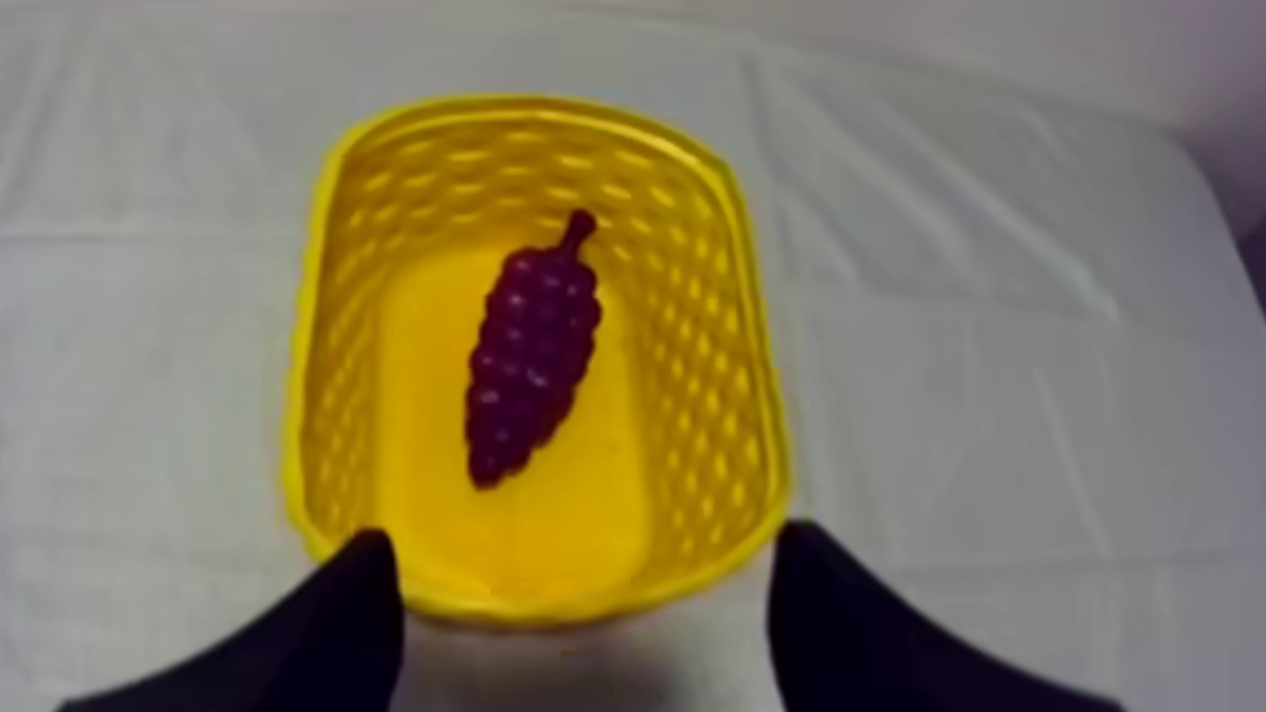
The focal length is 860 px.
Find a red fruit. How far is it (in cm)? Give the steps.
Location: (537, 334)
Edges: (481, 334), (589, 365)
Size in pixels = √((589 − 481)² + (365 − 334)²) = 112 px
Real size ≈ 4.9 cm
Distance = focal length × real size / size in pixels = 860 × 4.9 / 112 = 37.6 cm
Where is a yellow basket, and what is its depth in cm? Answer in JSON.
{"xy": [638, 509], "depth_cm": 39.5}
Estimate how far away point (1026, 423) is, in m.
0.47
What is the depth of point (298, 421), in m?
0.27
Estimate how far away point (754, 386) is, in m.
0.34
